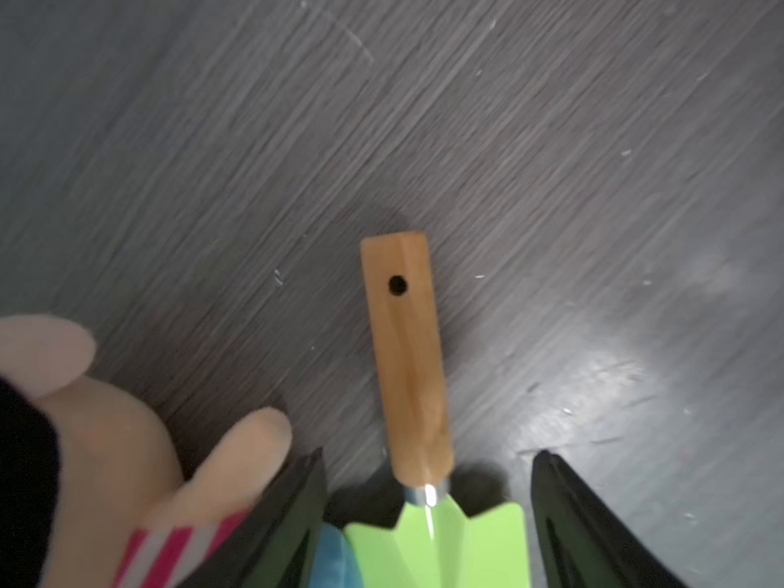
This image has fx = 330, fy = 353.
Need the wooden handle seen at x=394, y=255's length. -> 7.7 cm
